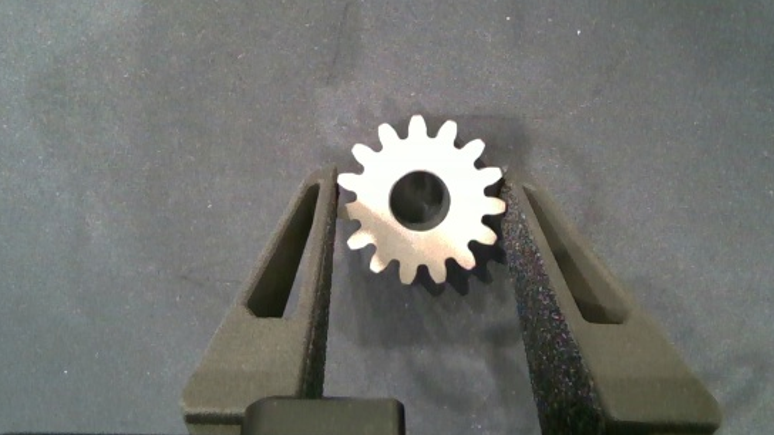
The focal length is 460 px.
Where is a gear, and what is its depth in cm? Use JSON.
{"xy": [446, 202], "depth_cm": 12.3}
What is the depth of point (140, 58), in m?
0.140
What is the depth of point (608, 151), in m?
0.138
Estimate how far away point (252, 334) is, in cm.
7.3
